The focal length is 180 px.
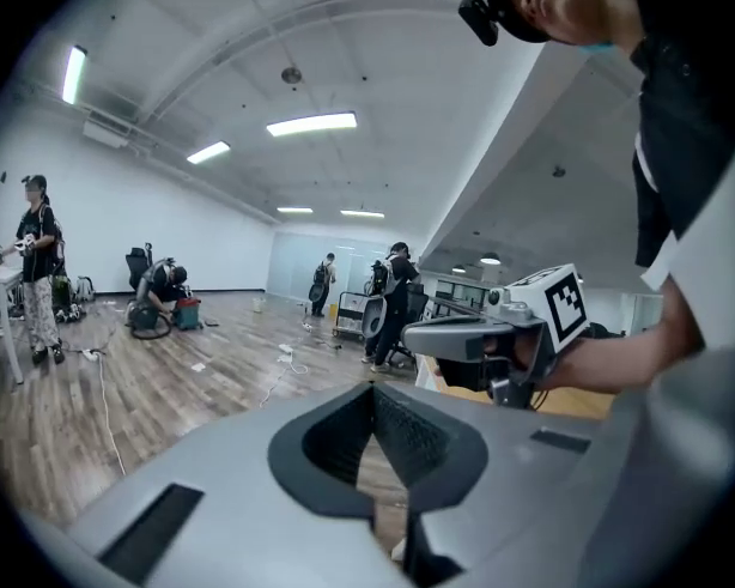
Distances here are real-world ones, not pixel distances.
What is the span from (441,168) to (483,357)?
4.426 metres

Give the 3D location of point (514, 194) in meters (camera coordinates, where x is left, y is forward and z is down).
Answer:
(-3.094, 2.930, -2.099)

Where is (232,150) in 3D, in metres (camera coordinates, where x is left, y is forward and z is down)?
(3.103, 2.938, -3.330)

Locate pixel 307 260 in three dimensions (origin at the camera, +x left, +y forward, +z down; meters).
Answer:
(2.105, 6.086, -1.173)

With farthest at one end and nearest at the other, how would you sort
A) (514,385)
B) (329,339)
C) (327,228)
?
(327,228) → (329,339) → (514,385)

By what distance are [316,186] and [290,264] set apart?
9.245 ft

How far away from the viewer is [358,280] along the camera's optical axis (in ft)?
18.996

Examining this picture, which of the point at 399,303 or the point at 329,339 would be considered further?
the point at 329,339

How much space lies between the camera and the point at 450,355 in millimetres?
150

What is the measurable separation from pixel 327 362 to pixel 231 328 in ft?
5.588

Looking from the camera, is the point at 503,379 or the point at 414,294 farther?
the point at 414,294

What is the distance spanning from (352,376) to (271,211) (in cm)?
599.8

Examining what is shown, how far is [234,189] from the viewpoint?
3919mm

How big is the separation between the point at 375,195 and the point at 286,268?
391.9 centimetres

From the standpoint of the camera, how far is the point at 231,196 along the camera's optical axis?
393.5cm

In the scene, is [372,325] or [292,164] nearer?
[372,325]

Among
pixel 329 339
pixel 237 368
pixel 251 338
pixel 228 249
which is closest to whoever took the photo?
pixel 237 368

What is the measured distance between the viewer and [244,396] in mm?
1191

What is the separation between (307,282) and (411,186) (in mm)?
4404

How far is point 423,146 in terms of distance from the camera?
2.782 meters

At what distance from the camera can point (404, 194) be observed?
470.1 centimetres

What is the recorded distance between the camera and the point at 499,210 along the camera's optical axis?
3597 mm

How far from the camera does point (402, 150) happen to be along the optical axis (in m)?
3.003
